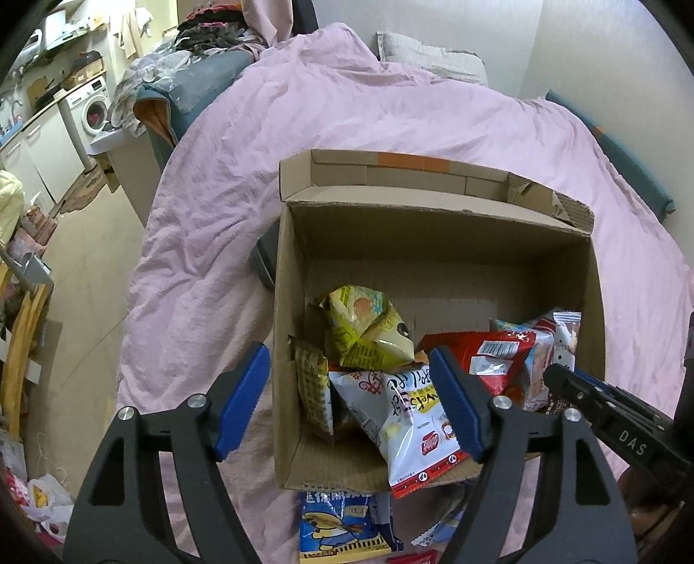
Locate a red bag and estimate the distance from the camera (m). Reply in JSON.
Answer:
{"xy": [482, 360], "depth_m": 0.176}

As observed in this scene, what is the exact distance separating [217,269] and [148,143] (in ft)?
1.617

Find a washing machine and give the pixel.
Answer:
(96, 113)

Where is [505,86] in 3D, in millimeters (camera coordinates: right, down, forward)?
(961, -1179, 1110)

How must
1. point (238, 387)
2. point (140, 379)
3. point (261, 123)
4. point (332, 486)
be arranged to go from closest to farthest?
point (238, 387)
point (332, 486)
point (140, 379)
point (261, 123)

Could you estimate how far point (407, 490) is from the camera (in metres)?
0.116

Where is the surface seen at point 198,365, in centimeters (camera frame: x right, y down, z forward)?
(-15.2, 8.8, 22.9)

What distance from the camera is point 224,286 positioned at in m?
0.281

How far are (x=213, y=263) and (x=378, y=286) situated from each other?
0.203 metres

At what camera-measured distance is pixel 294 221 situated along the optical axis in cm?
18.0

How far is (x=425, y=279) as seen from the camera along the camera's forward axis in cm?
26.2

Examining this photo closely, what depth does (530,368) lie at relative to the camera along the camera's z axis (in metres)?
0.187

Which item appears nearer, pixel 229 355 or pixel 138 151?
pixel 229 355

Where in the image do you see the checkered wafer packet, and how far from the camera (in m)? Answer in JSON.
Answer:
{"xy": [313, 386], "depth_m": 0.186}

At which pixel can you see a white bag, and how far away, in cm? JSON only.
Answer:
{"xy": [408, 417], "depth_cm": 14.6}

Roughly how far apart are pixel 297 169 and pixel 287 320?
0.461 ft

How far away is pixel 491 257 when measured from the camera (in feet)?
0.810

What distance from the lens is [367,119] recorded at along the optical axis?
550 mm

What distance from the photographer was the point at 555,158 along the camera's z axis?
1.853 ft

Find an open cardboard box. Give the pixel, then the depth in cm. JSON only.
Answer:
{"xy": [434, 260], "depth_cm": 26.4}

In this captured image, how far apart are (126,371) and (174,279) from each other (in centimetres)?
13.1

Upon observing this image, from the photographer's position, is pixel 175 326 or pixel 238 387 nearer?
pixel 238 387

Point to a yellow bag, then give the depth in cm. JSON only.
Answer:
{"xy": [365, 330], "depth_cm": 18.5}
